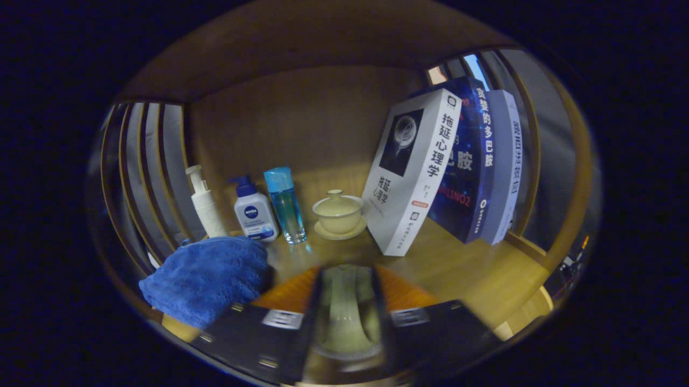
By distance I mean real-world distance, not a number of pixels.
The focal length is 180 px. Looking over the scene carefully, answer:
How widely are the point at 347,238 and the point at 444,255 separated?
0.457ft

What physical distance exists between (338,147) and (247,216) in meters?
0.214

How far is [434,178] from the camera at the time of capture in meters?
0.182

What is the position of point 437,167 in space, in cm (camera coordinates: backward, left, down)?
(-17.8, -10.1, -4.2)

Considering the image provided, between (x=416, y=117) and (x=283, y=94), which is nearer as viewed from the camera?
(x=416, y=117)

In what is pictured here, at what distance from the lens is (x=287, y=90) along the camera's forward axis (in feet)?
0.833

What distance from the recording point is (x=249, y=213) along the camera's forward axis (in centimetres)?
24.9

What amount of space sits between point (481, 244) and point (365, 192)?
227 millimetres

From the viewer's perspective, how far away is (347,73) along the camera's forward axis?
25.9cm

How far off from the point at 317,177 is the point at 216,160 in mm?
219

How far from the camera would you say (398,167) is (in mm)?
228

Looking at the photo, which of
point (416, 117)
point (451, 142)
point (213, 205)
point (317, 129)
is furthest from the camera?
point (317, 129)

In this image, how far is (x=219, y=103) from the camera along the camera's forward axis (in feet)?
0.748

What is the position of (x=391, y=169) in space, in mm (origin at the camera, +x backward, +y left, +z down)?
(-247, -62, -53)

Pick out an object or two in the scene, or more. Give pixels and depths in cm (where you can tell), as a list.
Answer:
- crumpled blue towel (207, 279)
- wooden bench (474, 269): 15.7 cm
- clear blue bottle (285, 204)
- slim white pump bottle (204, 204): 22.6 cm
- blue cap (279, 180): 22.4 cm

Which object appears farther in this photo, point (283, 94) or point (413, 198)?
point (283, 94)

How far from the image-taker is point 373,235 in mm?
248

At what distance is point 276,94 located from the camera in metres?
0.253
